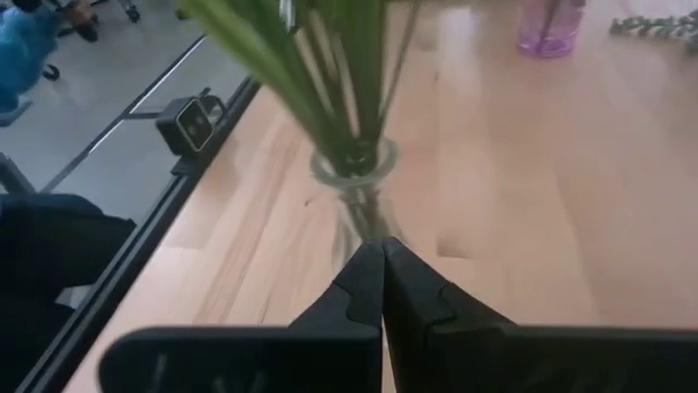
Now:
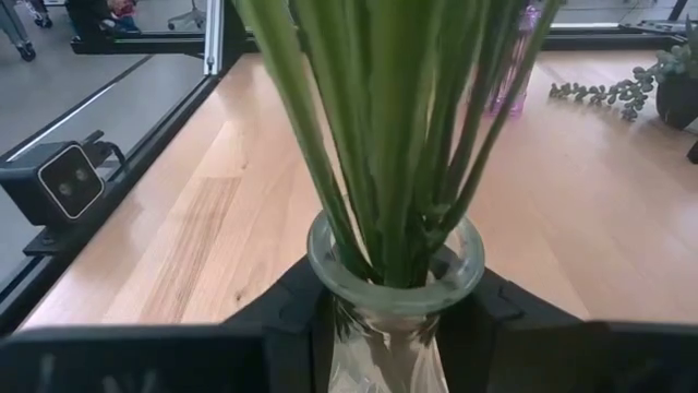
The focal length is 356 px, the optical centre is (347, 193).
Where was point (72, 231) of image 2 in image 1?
[197, 160]
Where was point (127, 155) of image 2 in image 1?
[226, 105]
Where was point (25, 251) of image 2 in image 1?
[172, 172]
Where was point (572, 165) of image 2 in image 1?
[604, 103]
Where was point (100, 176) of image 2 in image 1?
[211, 121]
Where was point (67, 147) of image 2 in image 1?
[190, 101]
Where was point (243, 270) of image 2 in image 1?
[310, 186]
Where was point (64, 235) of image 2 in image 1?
[193, 162]
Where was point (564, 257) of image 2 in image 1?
[565, 182]
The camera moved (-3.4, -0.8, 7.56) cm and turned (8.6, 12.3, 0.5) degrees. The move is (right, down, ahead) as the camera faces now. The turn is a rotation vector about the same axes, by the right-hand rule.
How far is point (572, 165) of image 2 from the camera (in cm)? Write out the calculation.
Match in image 1: (604, 103)
Lens distortion: small
Without the rotation = (604, 103) rotated by (-8.6, -12.3, -0.5) degrees = (497, 164)
Parallax in x = 497 - 572 = -75 px
Pixels from centre = 497 - 347 = 150 px
Depth = (focal length · move right - pixels from centre · move ahead) / parallax = (356 · (-3.4) - 150 · 7.56) / (-75) = (-1210.4 - 1134) / (-75) = -2344.4 / (-75) = 31.3 cm
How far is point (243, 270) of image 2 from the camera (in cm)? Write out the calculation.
Match in image 1: (310, 186)
Lens distortion: small
Without the rotation = (310, 186) rotated by (-8.6, -12.3, -0.5) degrees = (229, 242)
Parallax in y = 242 - 270 = -28 px
Pixels from centre = 242 - 193 = 49 px
Depth = (focal length · move down - pixels from centre · move ahead) / parallax = (356 · (-0.8) - 49 · 7.56) / (-28) = (-284.8 - 370.44) / (-28) = -655.24 / (-28) = 23.4 cm
